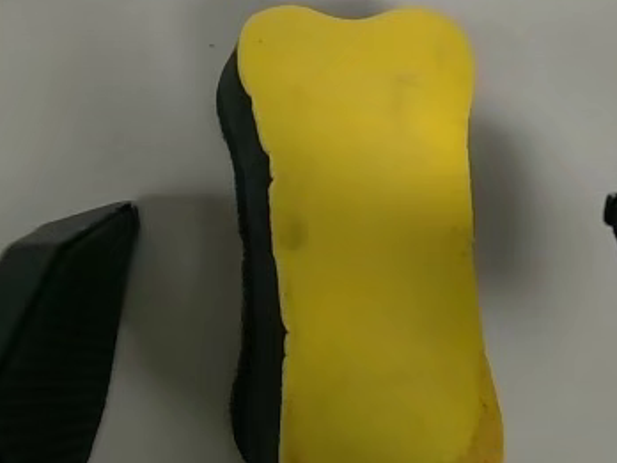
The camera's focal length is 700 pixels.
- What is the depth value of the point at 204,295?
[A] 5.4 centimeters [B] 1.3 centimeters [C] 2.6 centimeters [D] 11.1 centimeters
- [D]
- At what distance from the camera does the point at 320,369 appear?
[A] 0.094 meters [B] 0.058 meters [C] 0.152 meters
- [A]
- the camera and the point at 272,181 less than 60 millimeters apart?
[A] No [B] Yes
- [A]
